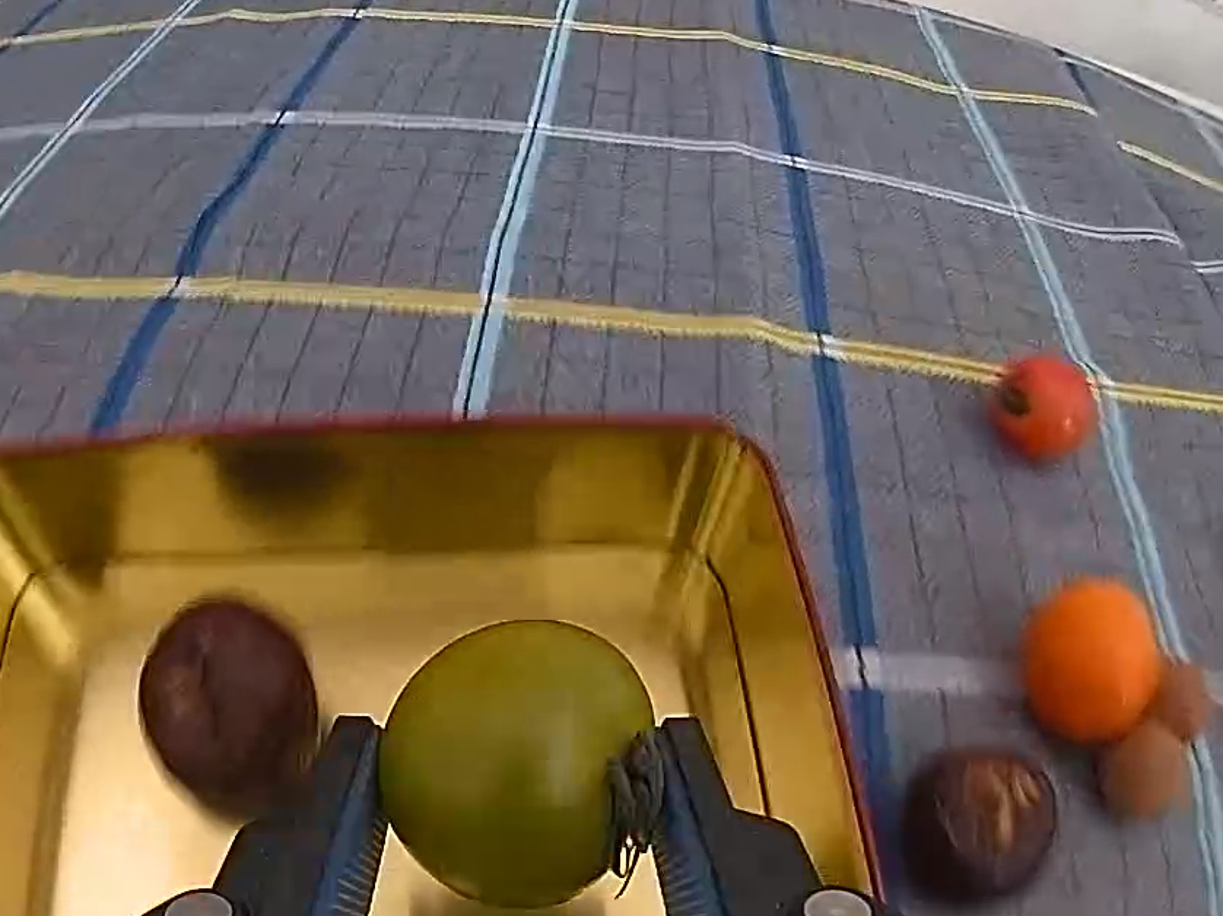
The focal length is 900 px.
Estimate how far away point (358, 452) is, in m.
0.18
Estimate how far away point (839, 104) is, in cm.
36.1
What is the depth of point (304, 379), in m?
0.25
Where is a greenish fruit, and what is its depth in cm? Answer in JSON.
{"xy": [505, 731], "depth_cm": 10.3}
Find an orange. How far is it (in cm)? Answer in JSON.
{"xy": [1089, 652], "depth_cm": 17.3}
